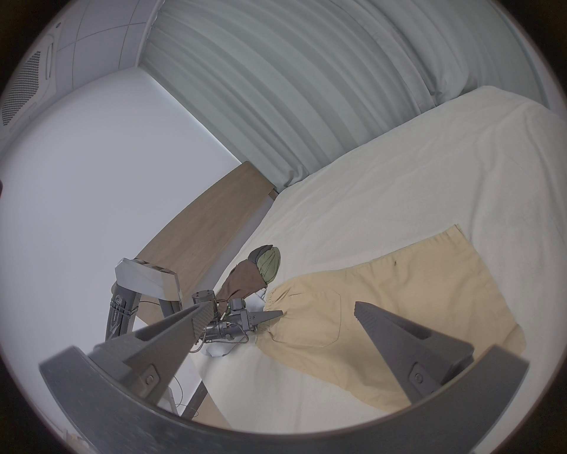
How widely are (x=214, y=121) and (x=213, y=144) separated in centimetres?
22.4

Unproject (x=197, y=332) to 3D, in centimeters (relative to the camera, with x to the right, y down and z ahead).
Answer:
(-4.8, 5.9, 7.0)

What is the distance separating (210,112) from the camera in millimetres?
1127

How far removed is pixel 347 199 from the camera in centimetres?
55.7

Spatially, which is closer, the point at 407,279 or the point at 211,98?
the point at 407,279

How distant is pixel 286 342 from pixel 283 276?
0.256m

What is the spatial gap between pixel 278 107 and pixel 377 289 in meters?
1.291

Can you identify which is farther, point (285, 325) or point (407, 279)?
point (285, 325)

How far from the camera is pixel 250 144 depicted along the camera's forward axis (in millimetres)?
1273

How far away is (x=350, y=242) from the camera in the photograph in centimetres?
39.5

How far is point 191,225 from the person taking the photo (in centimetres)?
94.7

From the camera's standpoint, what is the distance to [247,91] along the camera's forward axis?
945 millimetres

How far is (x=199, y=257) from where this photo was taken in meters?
0.915

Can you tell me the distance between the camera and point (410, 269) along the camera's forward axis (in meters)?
0.215

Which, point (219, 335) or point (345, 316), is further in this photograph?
point (219, 335)

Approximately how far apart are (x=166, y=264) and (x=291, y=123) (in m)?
1.318

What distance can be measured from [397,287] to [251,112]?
1.450 metres

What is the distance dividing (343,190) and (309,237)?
0.274 metres

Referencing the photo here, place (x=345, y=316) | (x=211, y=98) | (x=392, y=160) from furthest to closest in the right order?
(x=211, y=98)
(x=392, y=160)
(x=345, y=316)

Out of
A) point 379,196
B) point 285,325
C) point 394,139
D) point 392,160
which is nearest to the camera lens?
point 285,325

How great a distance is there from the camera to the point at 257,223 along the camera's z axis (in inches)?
50.72

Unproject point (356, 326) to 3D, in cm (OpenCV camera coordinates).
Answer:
(12.6, 16.9, 22.0)

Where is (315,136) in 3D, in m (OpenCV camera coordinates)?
(0.246, -0.692, 1.045)
